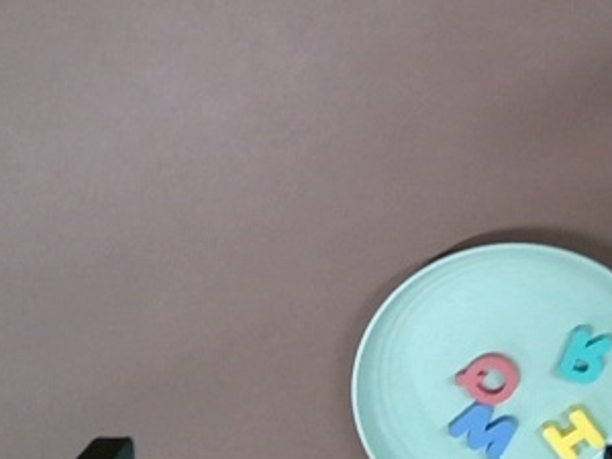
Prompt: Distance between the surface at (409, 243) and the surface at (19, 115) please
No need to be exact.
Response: Straight-line distance, the surface at (409, 243) to the surface at (19, 115): 10 inches.

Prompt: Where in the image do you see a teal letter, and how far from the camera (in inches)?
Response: (584, 353), 19 inches

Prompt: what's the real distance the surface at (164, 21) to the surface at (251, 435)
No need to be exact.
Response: Measured point to point, the surface at (164, 21) and the surface at (251, 435) are 11 inches apart.

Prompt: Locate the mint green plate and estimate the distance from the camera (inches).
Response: (415, 402), 20 inches

